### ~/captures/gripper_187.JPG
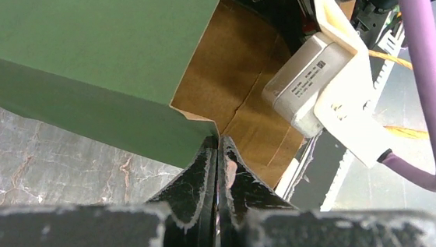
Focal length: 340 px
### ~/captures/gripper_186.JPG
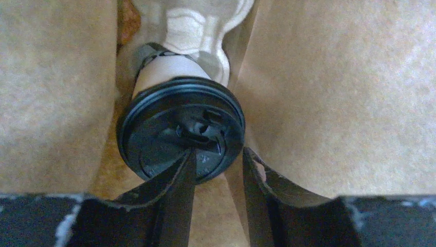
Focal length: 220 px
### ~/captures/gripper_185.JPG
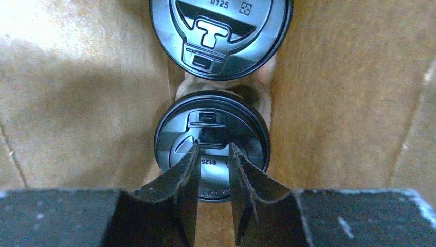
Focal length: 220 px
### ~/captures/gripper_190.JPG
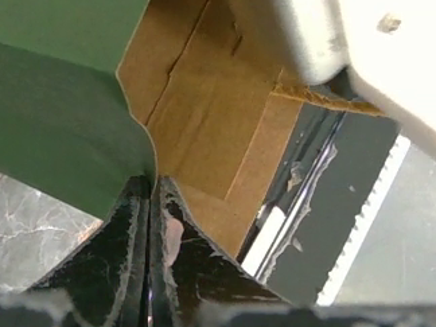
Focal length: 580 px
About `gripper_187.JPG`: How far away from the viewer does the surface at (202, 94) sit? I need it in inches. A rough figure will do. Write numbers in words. ten inches
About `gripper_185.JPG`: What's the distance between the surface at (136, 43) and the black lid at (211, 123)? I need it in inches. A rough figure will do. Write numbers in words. three inches
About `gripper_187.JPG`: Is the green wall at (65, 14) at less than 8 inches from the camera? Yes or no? yes
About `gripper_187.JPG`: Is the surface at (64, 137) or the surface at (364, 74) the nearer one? the surface at (364, 74)
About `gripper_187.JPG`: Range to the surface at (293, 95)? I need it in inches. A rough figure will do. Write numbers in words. six inches
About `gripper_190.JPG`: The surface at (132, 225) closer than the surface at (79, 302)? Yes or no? no
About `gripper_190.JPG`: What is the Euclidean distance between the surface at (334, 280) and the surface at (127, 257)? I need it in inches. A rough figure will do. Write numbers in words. fifteen inches
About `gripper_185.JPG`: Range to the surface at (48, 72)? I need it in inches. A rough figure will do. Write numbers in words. four inches
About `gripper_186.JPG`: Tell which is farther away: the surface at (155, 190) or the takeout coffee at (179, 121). the takeout coffee at (179, 121)
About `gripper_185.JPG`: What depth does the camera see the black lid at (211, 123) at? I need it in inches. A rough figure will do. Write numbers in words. seven inches
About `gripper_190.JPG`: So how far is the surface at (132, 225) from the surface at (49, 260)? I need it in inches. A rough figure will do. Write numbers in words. ten inches
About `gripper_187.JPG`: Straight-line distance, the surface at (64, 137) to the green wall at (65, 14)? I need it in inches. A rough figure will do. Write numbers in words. nine inches
